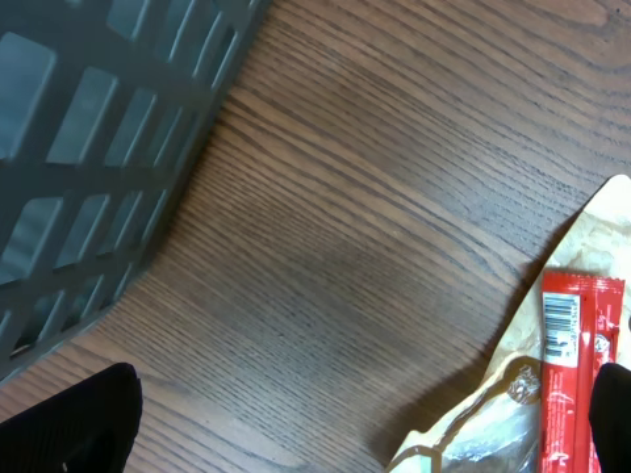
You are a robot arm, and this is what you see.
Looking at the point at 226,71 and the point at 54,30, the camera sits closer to the point at 54,30.
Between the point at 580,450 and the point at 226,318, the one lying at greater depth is the point at 226,318.
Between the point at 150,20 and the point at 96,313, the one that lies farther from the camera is the point at 96,313.
